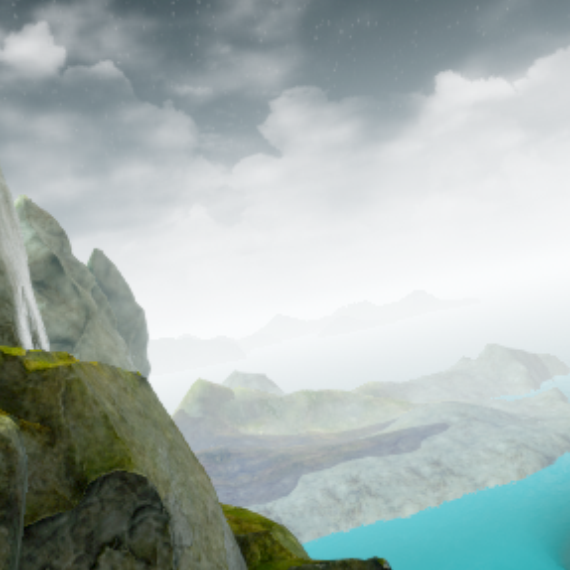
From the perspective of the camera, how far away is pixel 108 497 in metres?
10.6

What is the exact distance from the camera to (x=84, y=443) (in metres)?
10.8

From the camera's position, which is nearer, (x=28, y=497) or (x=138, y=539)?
(x=28, y=497)

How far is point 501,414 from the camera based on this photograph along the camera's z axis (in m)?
69.2

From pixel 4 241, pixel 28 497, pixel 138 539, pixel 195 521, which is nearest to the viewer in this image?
pixel 28 497

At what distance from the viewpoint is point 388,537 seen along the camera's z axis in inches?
2017

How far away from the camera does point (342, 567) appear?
1457 centimetres

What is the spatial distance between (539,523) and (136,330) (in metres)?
43.9

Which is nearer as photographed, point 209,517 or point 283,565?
point 209,517

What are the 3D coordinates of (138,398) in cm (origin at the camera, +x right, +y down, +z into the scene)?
(-282, 203, 1289)

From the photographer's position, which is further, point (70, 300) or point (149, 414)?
point (70, 300)

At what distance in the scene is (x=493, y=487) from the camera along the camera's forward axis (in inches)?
2166

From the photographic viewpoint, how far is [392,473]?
5743 cm

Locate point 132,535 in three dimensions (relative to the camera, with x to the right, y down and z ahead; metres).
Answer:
(-2.38, 3.77, 10.84)

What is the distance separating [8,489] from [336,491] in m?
55.3

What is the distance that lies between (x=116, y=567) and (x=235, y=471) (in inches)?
2180

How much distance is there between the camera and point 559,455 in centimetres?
5945

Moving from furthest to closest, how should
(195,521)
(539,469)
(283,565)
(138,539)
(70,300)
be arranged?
(70,300) → (539,469) → (283,565) → (195,521) → (138,539)

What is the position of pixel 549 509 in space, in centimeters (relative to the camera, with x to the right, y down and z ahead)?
(2114, 1721, 5401)

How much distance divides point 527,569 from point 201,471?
37257 mm

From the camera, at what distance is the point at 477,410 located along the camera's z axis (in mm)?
69035

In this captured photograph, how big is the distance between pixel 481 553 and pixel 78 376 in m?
42.3

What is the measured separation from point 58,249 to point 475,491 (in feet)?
149
